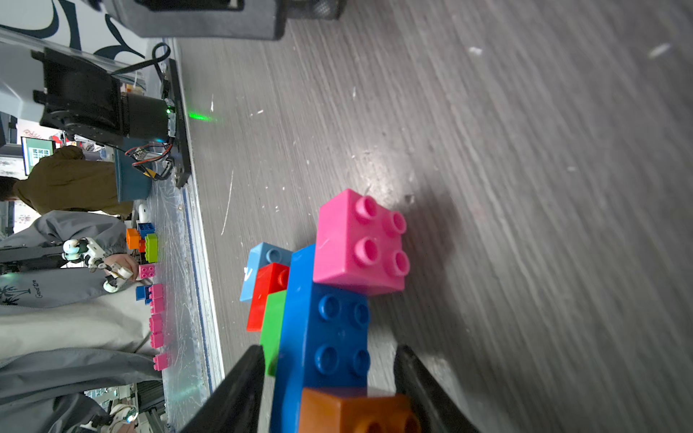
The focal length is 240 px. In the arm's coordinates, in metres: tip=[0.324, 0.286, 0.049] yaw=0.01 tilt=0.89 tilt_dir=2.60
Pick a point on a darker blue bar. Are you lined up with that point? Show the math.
Darker blue bar: at (322, 337)
Where the gripper would land if lowered vertically: (338, 355)
Offset right in the image ≈ 0.002 m
Offset up in the image ≈ 0.012 m
Image right, in the arm's axes = (cos(yaw), sin(yaw)) = (cos(0.01), sin(0.01)) = (1.000, 0.010)
Image up, in the arm's axes = (-sin(yaw), cos(yaw)) = (-0.010, 1.000)
Move = offset right × image right + offset up × image up = 0.002 × (1.000, 0.010) + 0.012 × (-0.010, 1.000) = (0.002, 0.012) m
New position = tip + move = (0.324, 0.286) + (0.002, 0.012) = (0.326, 0.298) m
Length of the move = √(0.002² + 0.012²) = 0.012 m
Lined up (within 0.02 m)? 0.012 < 0.02, so yes
